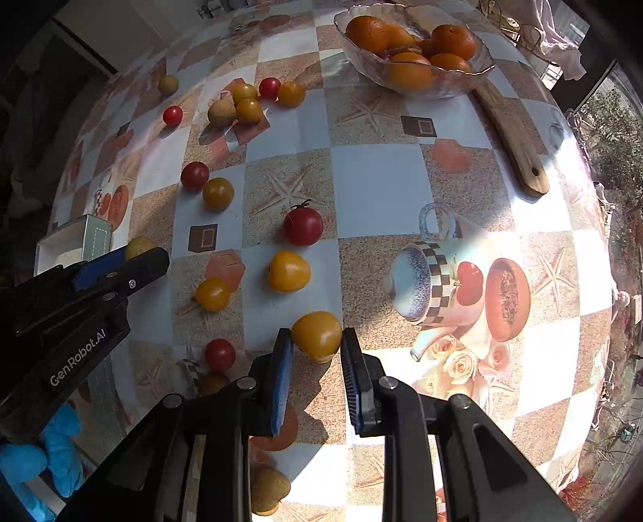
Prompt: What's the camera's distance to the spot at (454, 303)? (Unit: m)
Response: Approximately 0.131 m.

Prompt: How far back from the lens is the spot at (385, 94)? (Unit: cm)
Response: Approximately 15.3 cm.

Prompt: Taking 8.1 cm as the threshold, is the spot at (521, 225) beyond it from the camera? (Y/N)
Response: Y.

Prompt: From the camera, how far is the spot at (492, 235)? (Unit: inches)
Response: Approximately 5.1 in.

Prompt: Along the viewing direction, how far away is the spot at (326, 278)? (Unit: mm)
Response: Approximately 146 mm.

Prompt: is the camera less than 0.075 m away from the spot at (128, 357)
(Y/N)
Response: N.

